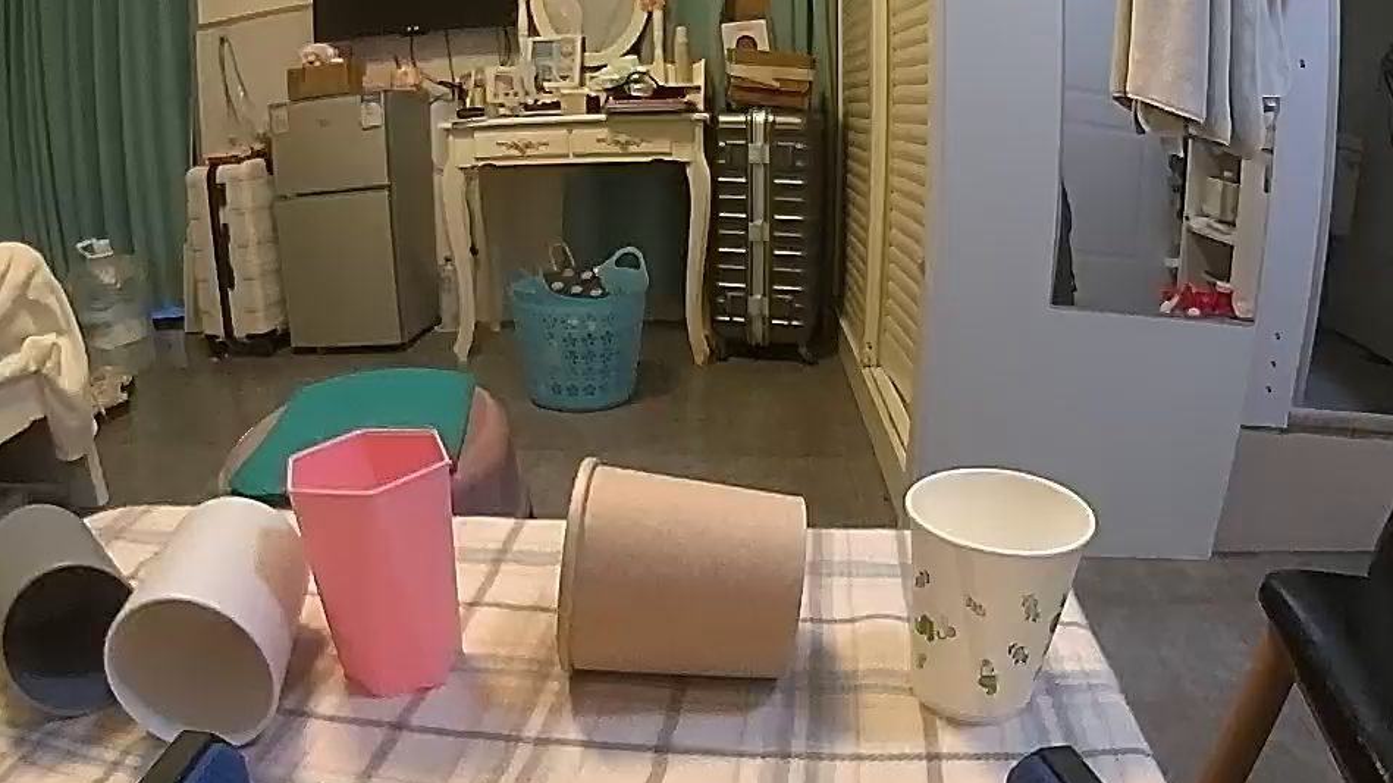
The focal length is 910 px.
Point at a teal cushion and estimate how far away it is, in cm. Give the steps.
Position in the image: (375, 400)
Opposite edges: (254, 450), (468, 405)
Size in pixels = √((468 − 254)² + (450 − 405)²) = 219 px
True size ≈ 19.9 cm
Depth = focal length × true size / size in pixels = 910 × 19.9 / 219 = 82.7 cm
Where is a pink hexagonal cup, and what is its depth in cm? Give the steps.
Position in the image: (391, 645)
Opposite edges: (356, 430), (421, 688)
Size in pixels = √((421 − 356)² + (688 − 430)²) = 266 px
True size ≈ 11.0 cm
Depth = focal length × true size / size in pixels = 910 × 11.0 / 266 = 37.6 cm
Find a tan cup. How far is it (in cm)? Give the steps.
Position in the image: (675, 579)
Opposite edges: (563, 561), (802, 589)
Size in pixels = √((802 − 563)² + (589 − 561)²) = 241 px
True size ≈ 8.7 cm
Depth = focal length × true size / size in pixels = 910 × 8.7 / 241 = 32.9 cm
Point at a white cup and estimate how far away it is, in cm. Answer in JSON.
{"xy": [962, 611], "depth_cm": 30.8}
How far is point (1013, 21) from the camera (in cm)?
112.8
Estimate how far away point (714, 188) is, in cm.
239.3
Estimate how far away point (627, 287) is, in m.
2.219
